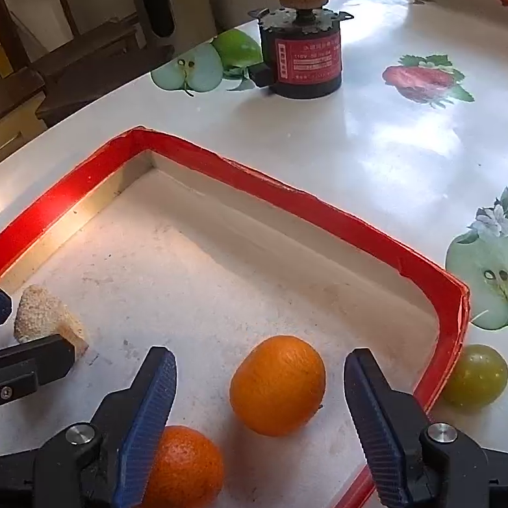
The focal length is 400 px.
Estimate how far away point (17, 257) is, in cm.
19.4
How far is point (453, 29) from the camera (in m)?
0.329
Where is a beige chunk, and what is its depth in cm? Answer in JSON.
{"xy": [43, 315], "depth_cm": 14.9}
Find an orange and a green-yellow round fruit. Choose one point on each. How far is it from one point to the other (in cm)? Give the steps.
Orange: pixel (277, 388), depth ≈ 12.3 cm
Green-yellow round fruit: pixel (479, 376), depth ≈ 12.4 cm
Offset across the image ≈ 7.4 cm
Depth offset = 12.4 - 12.3 = 0.1 cm
Distance = √(offset across the image² + depth offset²) = √(7.4² + 0.1²) = 7.4 cm
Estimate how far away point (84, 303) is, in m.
0.186
